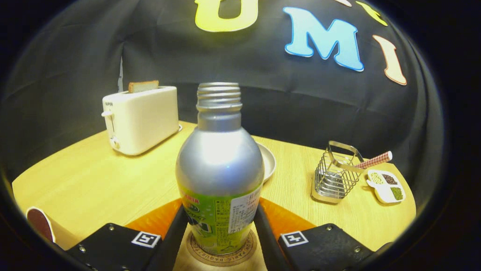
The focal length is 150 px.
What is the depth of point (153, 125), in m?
0.389
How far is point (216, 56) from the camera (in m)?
0.541
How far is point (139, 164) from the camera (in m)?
0.321
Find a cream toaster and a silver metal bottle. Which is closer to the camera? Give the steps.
Cream toaster: at (139, 114), depth ≈ 33.3 cm
Silver metal bottle: at (219, 169), depth ≈ 8.2 cm
Compare the depths: 8.2 < 33.3
Closer to the camera: silver metal bottle
